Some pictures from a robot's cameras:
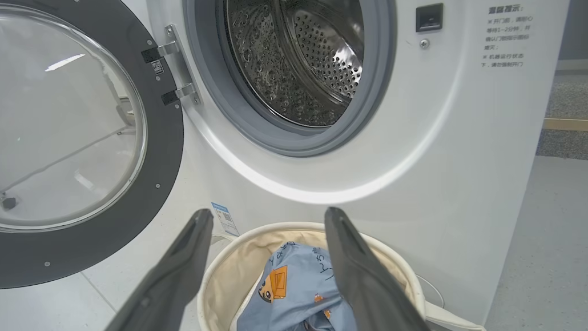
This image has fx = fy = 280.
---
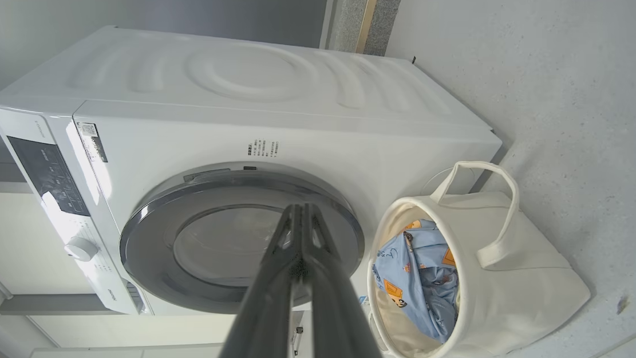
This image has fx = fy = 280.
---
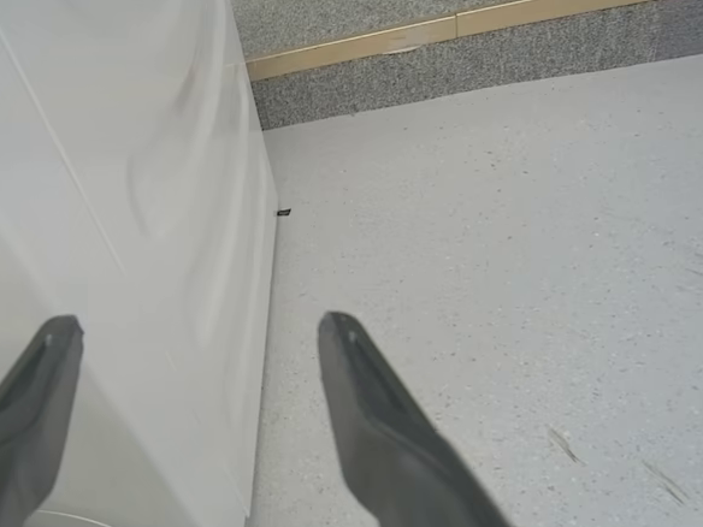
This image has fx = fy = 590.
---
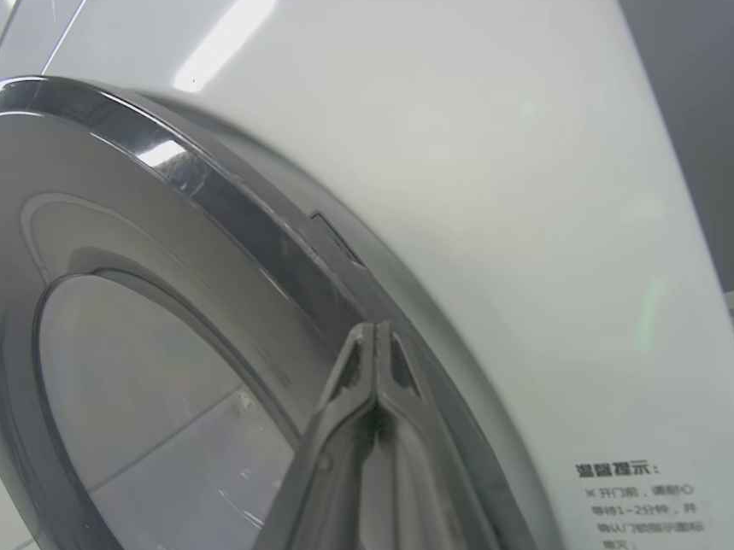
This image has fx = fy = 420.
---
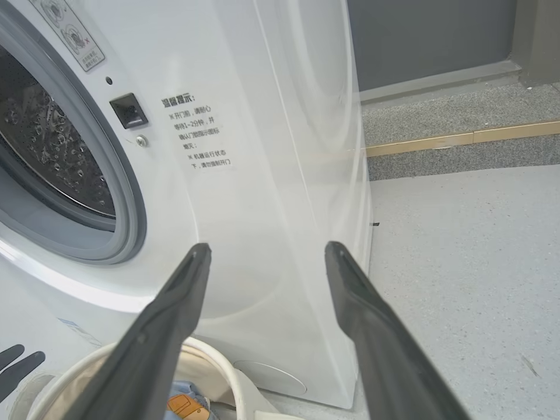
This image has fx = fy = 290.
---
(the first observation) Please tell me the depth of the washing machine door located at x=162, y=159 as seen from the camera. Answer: 0.493 m
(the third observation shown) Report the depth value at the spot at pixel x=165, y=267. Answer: 0.321 m
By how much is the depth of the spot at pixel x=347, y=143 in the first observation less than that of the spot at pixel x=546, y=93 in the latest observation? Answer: 0.360 m
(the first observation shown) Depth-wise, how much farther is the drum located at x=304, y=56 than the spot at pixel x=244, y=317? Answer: 0.365 m
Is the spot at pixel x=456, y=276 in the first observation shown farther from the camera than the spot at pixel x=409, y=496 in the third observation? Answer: yes
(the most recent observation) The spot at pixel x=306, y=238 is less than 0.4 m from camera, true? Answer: yes
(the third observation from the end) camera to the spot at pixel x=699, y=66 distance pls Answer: 0.854 m
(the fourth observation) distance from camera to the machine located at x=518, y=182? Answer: 0.112 m
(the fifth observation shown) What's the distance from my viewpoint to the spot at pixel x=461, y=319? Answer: 0.497 m
